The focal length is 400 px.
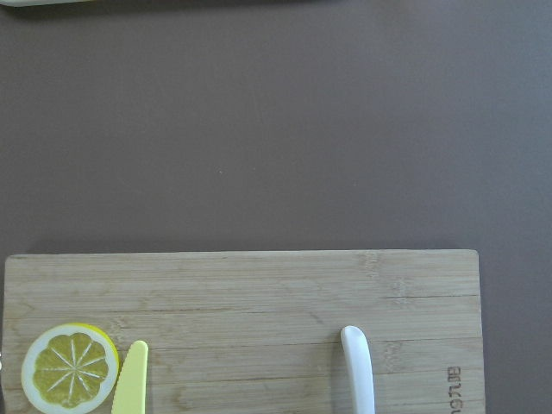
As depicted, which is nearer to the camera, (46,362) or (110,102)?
(46,362)

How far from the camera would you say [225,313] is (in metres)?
0.270

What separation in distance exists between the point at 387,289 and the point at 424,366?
0.060 meters

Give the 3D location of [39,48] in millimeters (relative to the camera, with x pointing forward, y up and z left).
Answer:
(289, 116, 172)

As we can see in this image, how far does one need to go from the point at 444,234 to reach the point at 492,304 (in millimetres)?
66

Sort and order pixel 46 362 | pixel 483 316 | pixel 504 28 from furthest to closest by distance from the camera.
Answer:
pixel 504 28 > pixel 483 316 > pixel 46 362

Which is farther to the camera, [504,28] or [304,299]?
[504,28]

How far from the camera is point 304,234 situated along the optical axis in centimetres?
29.9

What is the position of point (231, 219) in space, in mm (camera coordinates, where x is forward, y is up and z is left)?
(294, -8, 33)

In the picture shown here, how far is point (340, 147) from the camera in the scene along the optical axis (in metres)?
0.309

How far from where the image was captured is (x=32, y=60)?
288 mm

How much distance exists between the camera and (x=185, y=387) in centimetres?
26.3

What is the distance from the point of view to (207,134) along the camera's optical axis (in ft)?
0.977

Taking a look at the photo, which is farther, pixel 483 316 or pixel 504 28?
pixel 504 28

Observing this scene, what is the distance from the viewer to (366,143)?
1.021ft

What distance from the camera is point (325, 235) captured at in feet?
0.987

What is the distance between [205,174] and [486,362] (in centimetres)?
25.6

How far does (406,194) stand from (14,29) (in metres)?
0.315

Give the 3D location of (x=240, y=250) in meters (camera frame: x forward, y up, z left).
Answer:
(0.293, -0.031, 0.026)

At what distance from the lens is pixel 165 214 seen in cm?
28.9

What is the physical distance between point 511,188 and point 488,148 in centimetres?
3.7

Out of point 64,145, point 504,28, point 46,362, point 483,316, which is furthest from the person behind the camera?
point 504,28

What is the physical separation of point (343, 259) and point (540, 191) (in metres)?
0.180
